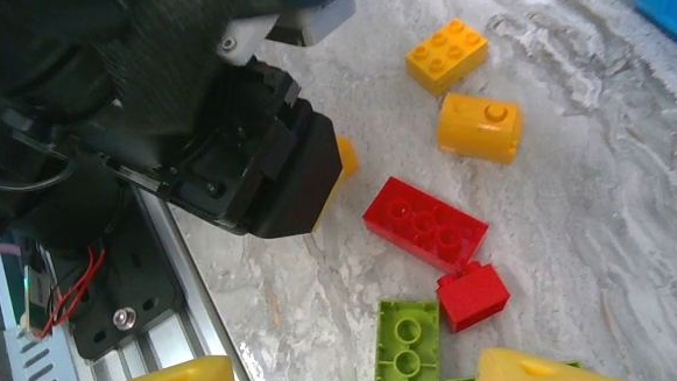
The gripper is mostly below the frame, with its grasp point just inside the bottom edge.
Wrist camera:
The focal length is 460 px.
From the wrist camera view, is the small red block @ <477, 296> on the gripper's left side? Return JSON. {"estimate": false}
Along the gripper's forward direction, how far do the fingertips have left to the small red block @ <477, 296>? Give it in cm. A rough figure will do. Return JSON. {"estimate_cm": 11}
